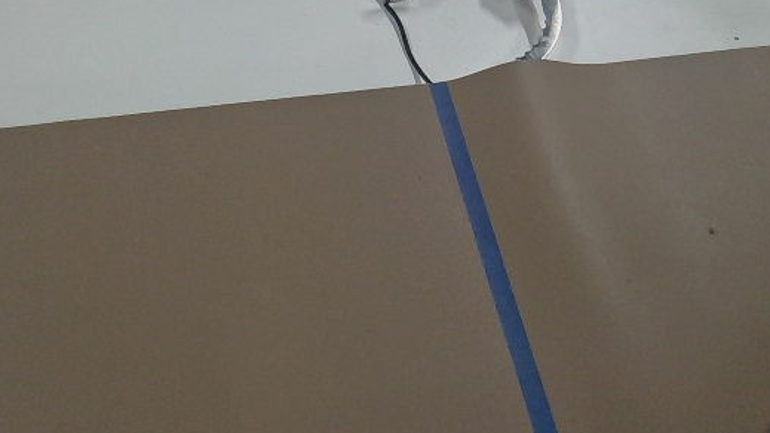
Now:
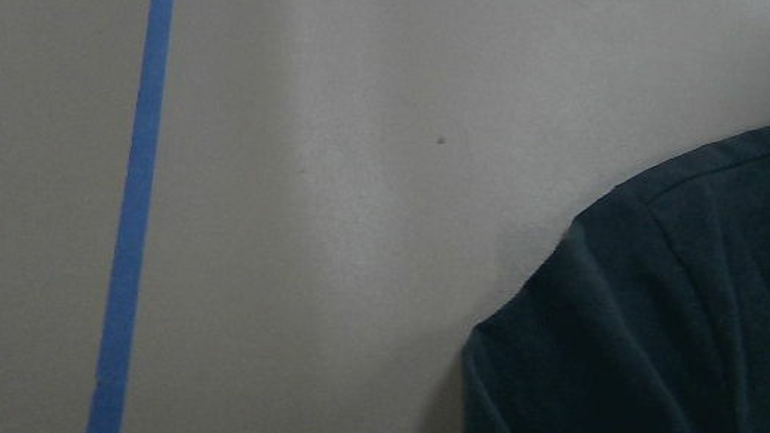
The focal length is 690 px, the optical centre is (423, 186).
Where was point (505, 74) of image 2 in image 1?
[739, 163]
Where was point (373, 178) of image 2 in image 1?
[677, 274]
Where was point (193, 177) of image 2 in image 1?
[546, 296]
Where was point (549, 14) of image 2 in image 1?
[752, 100]
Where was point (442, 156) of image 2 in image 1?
[720, 245]
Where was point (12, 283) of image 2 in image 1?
[452, 413]
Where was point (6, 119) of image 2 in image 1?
[384, 269]
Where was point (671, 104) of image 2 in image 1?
out of view
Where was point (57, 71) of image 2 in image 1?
[403, 219]
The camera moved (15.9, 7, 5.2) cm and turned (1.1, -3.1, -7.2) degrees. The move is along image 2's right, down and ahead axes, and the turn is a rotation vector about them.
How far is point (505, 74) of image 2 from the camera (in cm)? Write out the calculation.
In image 1: (739, 163)
Lens distortion: small
Without the rotation = (739, 163) rotated by (-1.1, 3.1, 7.2) degrees = (785, 219)
Parallax in x = 785 − 505 = 280 px
Pixels from centre = 785 − 423 = 362 px
Depth = (focal length × move right − pixels from centre × move ahead) ÷ parallax = (690 × 15.9 − 362 × 5.2) ÷ 280 = (10971 − 1882.4) ÷ 280 = 9088.6 ÷ 280 = 32.5 cm
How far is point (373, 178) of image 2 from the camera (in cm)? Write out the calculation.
In image 1: (677, 274)
Lens distortion: small
Without the rotation = (677, 274) rotated by (-1.1, 3.1, 7.2) degrees = (707, 324)
Parallax in x = 707 − 373 = 334 px
Pixels from centre = 707 − 423 = 284 px
Depth = (focal length × move right − pixels from centre × move ahead) ÷ parallax = (690 × 15.9 − 284 × 5.2) ÷ 334 = (10971 − 1476.8) ÷ 334 = 9494.2 ÷ 334 = 28.4 cm
